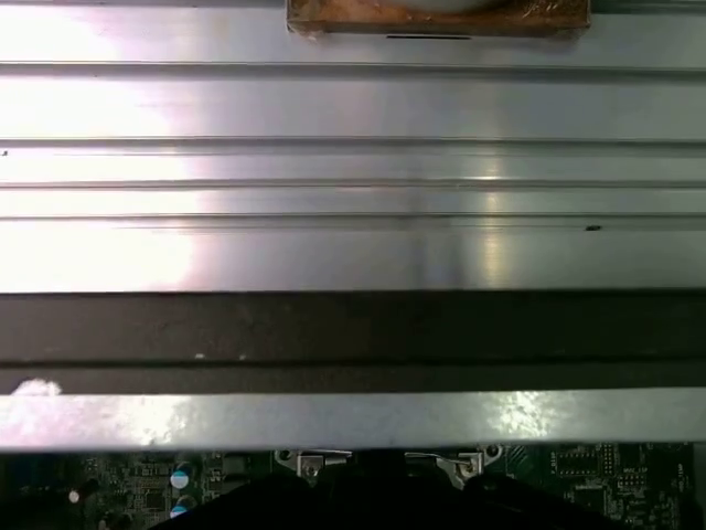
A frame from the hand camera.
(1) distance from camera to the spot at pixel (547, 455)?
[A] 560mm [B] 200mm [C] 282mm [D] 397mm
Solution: [B] 200mm
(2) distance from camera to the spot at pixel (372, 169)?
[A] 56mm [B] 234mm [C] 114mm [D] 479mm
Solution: [B] 234mm
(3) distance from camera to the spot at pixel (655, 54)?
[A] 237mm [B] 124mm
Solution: [A] 237mm
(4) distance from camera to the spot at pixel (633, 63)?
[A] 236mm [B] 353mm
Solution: [A] 236mm
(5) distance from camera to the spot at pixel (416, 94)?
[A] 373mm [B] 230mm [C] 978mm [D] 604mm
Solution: [B] 230mm
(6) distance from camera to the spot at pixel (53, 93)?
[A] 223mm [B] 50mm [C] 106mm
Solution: [A] 223mm
